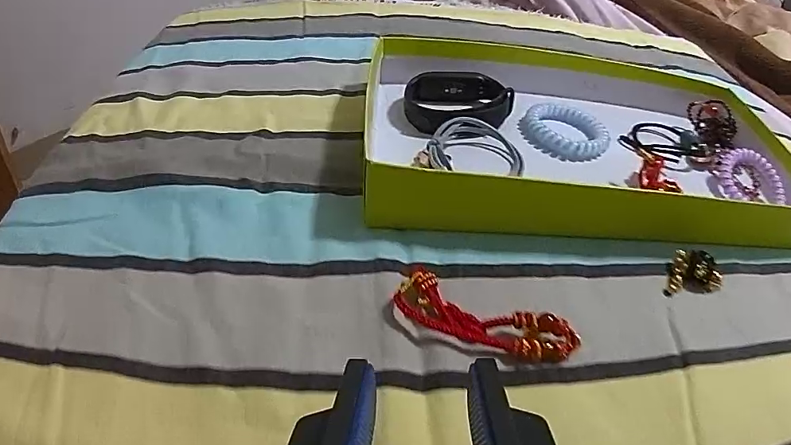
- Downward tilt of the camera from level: 42°
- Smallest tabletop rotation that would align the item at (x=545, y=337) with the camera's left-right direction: 24°
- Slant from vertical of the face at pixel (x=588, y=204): 3°
